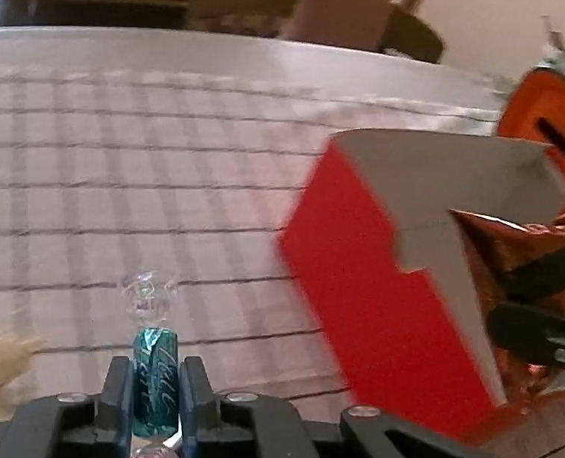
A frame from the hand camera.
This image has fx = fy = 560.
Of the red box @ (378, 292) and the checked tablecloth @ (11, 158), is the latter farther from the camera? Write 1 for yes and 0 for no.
1

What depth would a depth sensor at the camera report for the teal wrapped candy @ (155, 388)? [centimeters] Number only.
12.5

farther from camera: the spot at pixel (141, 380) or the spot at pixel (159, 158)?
spot at pixel (159, 158)

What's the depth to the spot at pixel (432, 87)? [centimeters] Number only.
75.1

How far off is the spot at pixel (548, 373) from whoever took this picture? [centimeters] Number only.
17.7

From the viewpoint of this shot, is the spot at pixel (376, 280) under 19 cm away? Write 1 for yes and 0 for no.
0

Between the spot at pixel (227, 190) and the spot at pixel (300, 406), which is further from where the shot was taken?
spot at pixel (227, 190)

